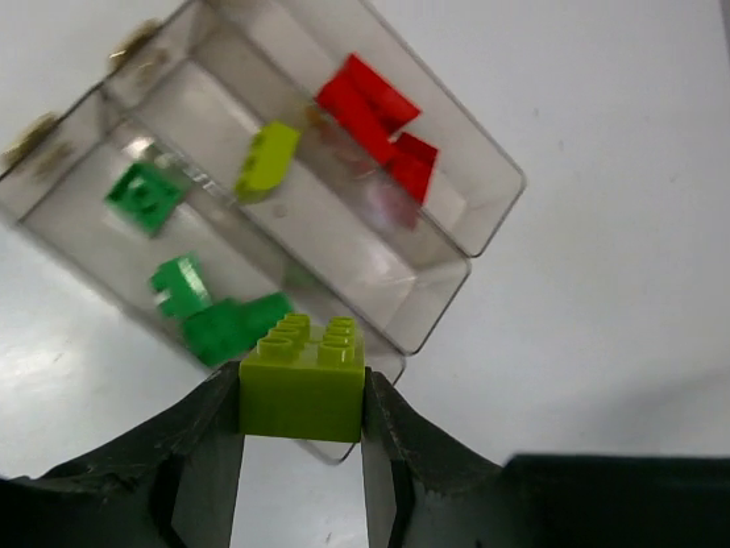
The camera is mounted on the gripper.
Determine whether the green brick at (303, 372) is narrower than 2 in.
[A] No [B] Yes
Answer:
[B] Yes
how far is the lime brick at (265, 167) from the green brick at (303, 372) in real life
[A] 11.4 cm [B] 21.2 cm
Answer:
[B] 21.2 cm
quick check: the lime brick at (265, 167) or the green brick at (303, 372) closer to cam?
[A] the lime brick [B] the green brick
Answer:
[B] the green brick
